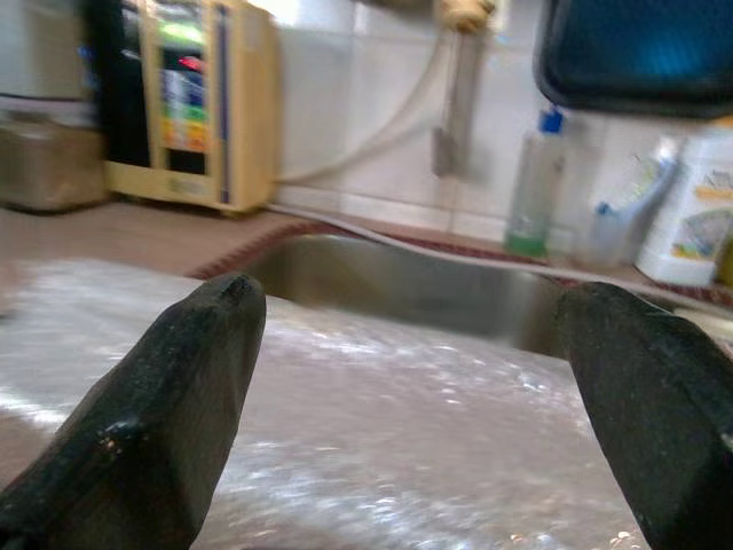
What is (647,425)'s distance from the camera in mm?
71

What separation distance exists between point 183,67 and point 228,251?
25.6 cm

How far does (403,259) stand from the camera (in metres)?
0.68

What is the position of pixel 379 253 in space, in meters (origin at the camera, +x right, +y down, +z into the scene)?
(0.022, -0.025, 0.692)

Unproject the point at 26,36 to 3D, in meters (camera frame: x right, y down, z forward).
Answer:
(-0.409, -0.284, 0.551)

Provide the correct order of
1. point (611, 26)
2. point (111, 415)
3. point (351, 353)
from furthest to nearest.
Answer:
point (611, 26)
point (351, 353)
point (111, 415)

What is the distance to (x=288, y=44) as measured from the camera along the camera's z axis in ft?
2.36

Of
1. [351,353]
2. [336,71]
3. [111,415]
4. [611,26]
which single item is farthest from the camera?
[336,71]

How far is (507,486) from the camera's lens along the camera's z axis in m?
0.23

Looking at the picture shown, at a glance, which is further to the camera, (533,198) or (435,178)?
(435,178)

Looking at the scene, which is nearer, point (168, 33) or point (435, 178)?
point (168, 33)

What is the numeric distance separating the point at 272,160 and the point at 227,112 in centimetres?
13.9

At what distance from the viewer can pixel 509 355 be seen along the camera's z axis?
32.2cm

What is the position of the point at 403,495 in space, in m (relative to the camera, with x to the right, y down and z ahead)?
(0.019, 0.109, 0.219)

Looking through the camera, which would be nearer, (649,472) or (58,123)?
(649,472)

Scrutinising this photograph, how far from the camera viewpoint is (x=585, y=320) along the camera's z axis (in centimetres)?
9.2

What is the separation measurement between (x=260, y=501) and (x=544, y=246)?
1.858 feet

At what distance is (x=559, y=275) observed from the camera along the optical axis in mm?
605

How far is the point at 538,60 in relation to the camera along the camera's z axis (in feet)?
2.06

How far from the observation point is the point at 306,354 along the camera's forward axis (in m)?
0.31

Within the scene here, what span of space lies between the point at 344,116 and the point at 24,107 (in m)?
0.43

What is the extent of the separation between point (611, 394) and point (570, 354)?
0.058ft

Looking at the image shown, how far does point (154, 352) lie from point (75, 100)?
71.3 centimetres
